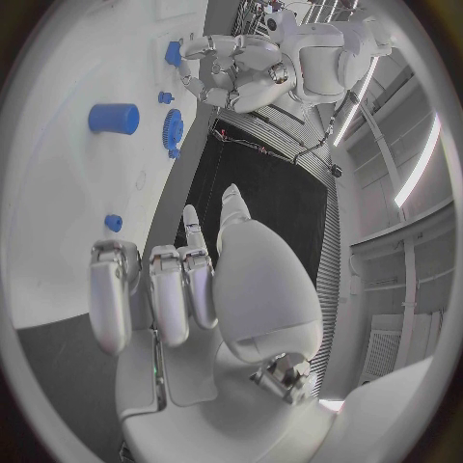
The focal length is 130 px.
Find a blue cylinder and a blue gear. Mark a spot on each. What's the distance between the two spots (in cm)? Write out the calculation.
Blue cylinder: pixel (125, 116), depth ≈ 4.9 cm
Blue gear: pixel (173, 130), depth ≈ 18.5 cm
Difference in the image plane ≈ 9.2 cm
Depth difference = 18.5 - 4.9 = 13.6 cm
Distance = √(difference in the image plane² + depth difference²) = √(9.2² + 13.6²) = 16.4 cm
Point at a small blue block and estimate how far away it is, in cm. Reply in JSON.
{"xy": [113, 222], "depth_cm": 9.2}
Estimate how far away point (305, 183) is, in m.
1.127
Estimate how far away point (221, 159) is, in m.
0.938
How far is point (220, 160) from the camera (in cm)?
93.5
